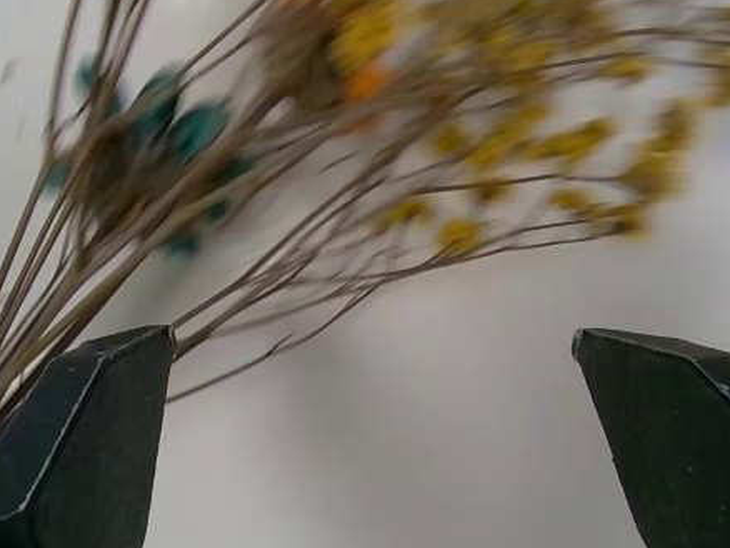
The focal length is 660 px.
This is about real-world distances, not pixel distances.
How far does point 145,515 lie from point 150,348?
0.023 metres

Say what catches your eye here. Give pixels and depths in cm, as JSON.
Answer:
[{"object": "stems", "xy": [297, 134], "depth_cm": 17.1}]

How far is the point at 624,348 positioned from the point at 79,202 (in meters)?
0.129

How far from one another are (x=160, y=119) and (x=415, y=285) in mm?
84

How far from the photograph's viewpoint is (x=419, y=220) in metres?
0.189

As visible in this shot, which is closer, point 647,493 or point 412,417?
point 647,493

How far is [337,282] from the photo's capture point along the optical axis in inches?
7.18

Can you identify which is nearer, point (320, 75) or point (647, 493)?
point (647, 493)

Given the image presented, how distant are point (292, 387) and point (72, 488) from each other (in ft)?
0.369

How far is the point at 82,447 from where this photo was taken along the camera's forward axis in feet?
0.213

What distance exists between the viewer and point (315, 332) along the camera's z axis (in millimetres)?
178

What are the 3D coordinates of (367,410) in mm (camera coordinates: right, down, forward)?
(1, 37, 178)

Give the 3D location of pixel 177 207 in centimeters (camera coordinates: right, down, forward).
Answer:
(-4.7, -1.7, 16.4)

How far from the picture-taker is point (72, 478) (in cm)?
6.2

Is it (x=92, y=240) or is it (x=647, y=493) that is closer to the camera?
(x=647, y=493)

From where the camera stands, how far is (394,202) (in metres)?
0.187

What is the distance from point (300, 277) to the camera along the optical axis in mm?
179

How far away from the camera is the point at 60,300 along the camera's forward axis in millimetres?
153
